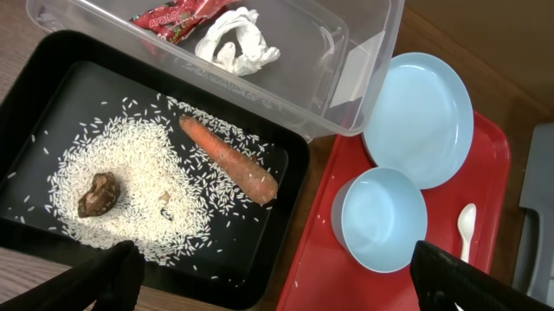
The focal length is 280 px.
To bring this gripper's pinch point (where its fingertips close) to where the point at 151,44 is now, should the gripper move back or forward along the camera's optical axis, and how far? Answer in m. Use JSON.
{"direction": "forward", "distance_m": 0.115}

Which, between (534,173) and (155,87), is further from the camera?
(534,173)

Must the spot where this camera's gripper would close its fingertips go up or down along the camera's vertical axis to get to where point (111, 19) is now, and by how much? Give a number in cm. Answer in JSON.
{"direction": "up", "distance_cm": 13.3}

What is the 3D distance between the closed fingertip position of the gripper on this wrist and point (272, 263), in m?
0.208

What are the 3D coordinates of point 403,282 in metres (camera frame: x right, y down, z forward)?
(0.170, 0.170, 0.375)

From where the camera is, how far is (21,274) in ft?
0.813

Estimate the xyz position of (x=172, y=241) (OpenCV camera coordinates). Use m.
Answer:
(-0.108, 0.088, 0.290)

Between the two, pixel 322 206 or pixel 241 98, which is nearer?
pixel 241 98

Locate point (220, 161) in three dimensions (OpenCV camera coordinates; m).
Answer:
(-0.060, 0.005, 0.294)

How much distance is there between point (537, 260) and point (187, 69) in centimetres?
54.7

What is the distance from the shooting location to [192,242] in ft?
0.972

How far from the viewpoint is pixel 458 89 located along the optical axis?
40.1cm

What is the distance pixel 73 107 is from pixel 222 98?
146 millimetres

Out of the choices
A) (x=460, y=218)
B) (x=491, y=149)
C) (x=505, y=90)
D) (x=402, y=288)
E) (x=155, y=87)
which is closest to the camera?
(x=155, y=87)

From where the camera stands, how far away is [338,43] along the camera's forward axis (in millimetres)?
376

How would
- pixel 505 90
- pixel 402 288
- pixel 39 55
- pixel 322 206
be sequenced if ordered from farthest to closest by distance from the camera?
pixel 505 90 > pixel 402 288 > pixel 322 206 > pixel 39 55

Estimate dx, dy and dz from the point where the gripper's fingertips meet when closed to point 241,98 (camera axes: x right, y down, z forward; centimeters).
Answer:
(-3.4, -9.0, 17.8)

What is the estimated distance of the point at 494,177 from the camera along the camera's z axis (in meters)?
0.446

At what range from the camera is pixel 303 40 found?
0.364 meters

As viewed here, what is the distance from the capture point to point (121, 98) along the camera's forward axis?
0.289m

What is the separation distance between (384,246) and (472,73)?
0.334 meters

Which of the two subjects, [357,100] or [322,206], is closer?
[357,100]

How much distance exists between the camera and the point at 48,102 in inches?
10.53

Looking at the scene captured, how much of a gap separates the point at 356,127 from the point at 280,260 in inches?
6.92

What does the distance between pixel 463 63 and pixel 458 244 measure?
0.293 m

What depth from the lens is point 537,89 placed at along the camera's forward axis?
19.50 inches

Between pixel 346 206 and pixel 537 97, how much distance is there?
0.450 meters
